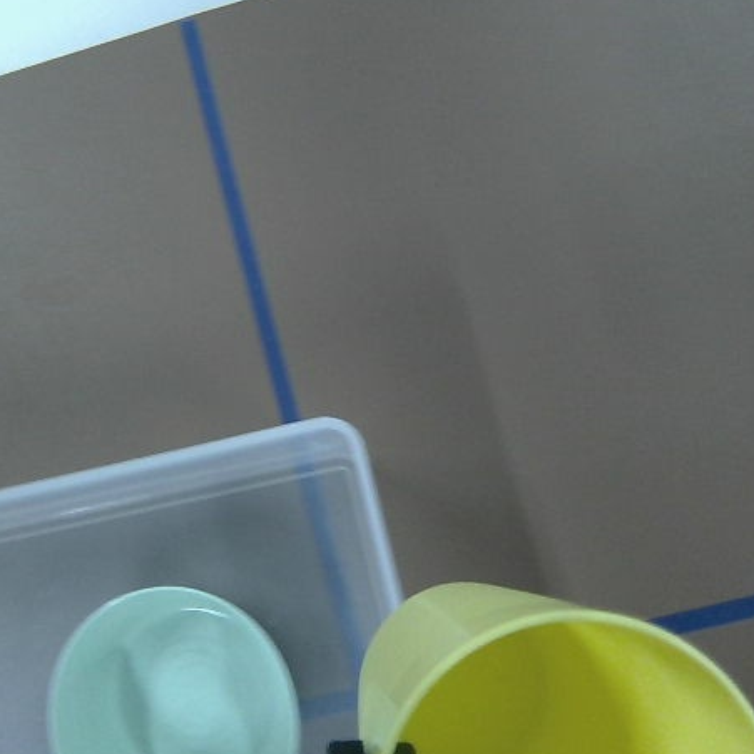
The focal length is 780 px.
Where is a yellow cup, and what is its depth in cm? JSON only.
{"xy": [450, 657], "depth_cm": 17.3}
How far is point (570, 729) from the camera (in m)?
0.23
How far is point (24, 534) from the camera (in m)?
0.43
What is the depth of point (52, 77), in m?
0.48
